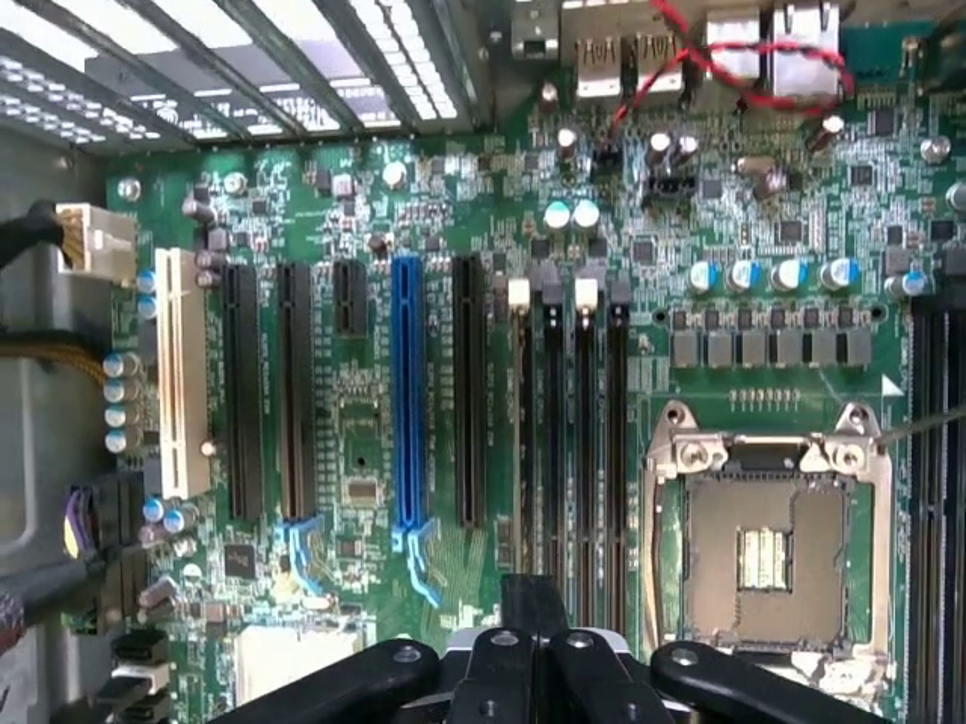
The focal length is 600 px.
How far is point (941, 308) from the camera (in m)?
0.17
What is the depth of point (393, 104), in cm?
17.9
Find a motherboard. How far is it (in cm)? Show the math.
Location: (578, 355)
Opposite edges: (115, 376), (912, 371)
Size in the image = sqrt((912 - 115)**2 + (376 - 371)**2) = 797 px
Real size ~ 27.2 cm
Depth = focal length * real size / size in the image = 600 * 27.2 / 797 = 20.5 cm
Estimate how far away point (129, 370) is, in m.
0.22
